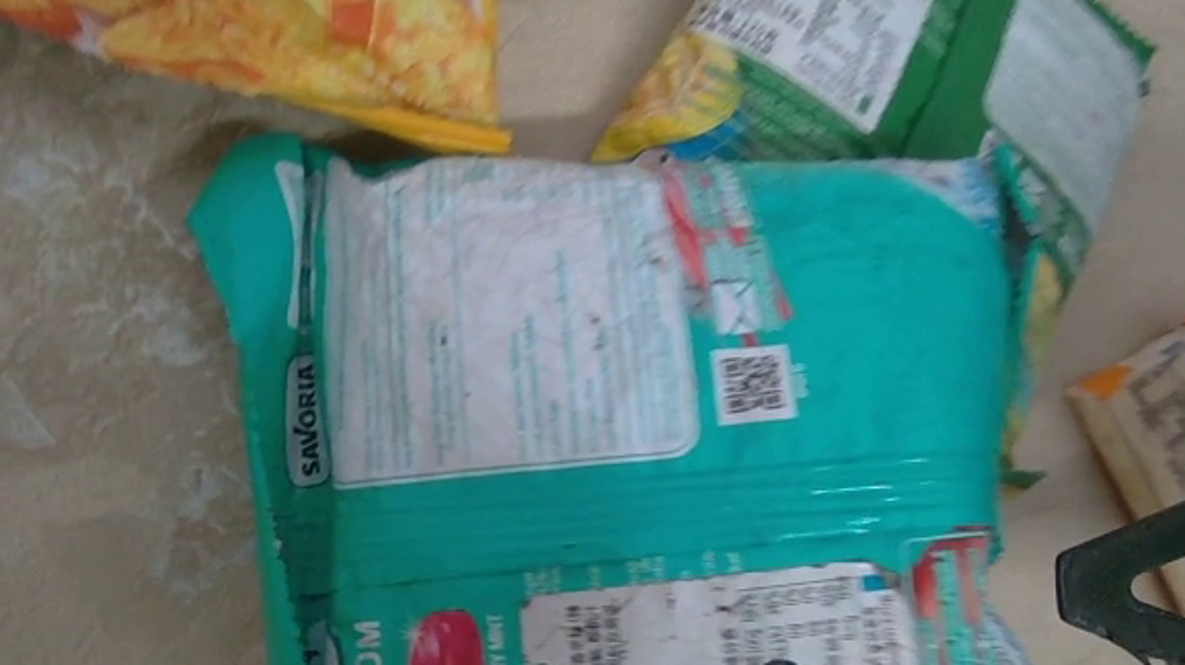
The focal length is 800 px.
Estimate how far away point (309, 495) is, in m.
0.122
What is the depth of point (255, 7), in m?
0.125
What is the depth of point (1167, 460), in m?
0.233
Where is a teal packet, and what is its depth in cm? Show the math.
Pixel: (555, 399)
Edge pixels: (257, 520), (997, 520)
Size in the image = 997 - 257 = 740 px
Actual size: about 11.7 cm
Distance = focal length * actual size / size in the image = 800 * 11.7 / 740 = 12.6 cm
